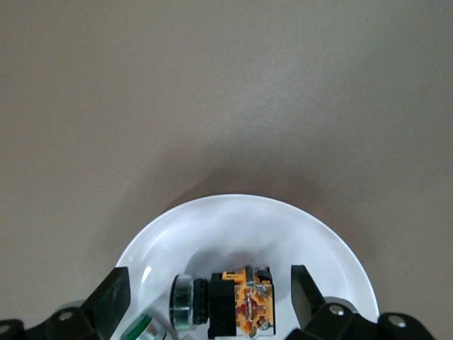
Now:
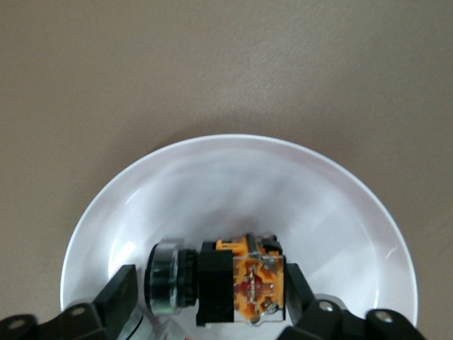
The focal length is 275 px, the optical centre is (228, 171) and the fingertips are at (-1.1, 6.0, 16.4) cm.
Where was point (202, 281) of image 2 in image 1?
[211, 304]
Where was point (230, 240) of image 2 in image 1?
[233, 271]
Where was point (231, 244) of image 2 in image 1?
[234, 275]
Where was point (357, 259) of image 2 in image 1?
[333, 284]
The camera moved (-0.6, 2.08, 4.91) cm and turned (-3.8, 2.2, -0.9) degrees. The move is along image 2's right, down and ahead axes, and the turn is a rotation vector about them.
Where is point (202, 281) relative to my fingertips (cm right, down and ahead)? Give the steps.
In image 1: (211, 304)
Lens distortion: small
Corrected for the turn = (211, 304) rotated by (3.8, -2.2, 0.9) degrees = (199, 282)
Parallax in x = 199 - 202 = -3 px, too small to triangulate
Estimated depth: about 13.3 cm
Right of the camera = (x - centre x) * depth / focal length = (202 - 228) * 13.3 / 275 = -1.3 cm
Down from the camera = (y - centre y) * depth / focal length = (281 - 171) * 13.3 / 275 = 5.3 cm
Offset = (right, down, depth) - fingertips = (-1.3, 5.3, 13.3) - (-1.1, 6.0, 16.4) = (-0.2, -0.7, -3.1) cm
Is that point where the fingertips would close? maybe
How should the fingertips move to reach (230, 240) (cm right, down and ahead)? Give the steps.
In image 1: (233, 271)
Lens distortion: small
Corrected for the turn = (233, 271) rotated by (3.8, -2.2, 0.9) degrees = (221, 251)
Parallax in y = 251 - 240 = 11 px
Pixels from centre = 251 - 171 = 80 px
Depth = (focal length * move down - pixels from centre * move ahead) / parallax = (275 * 2.08 - 80 * 4.91) / 11 = (572 - 392.8) / 11 = 179.2 / 11 = 16.3 cm
Right of the camera = (x - centre x) * depth / focal length = (230 - 228) * 16.3 / 275 = 0.1 cm
Down from the camera = (y - centre y) * depth / focal length = (240 - 171) * 16.3 / 275 = 4.1 cm
Offset = (right, down, depth) - fingertips = (0.1, 4.1, 16.3) - (-1.1, 6.0, 16.4) = (1.2, -1.9, -0.1) cm
Is that point where the fingertips would close? no
